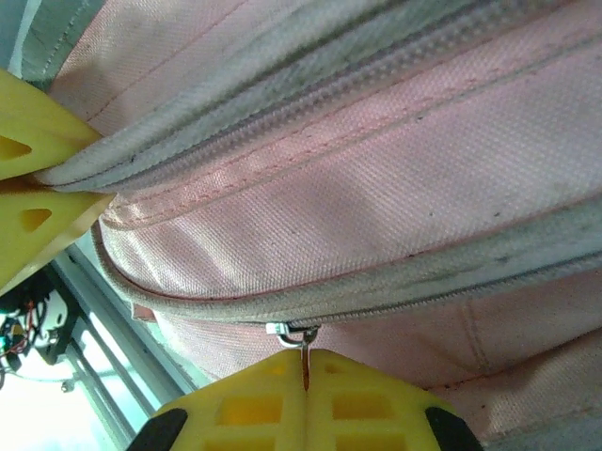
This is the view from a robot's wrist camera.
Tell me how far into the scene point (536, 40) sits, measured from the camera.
2.4 inches
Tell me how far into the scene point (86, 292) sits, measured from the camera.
13.2 inches
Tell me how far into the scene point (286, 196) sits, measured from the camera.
3.2 inches
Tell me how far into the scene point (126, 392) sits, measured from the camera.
11.4 inches
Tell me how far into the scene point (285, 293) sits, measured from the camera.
3.3 inches
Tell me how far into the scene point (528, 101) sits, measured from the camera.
2.4 inches
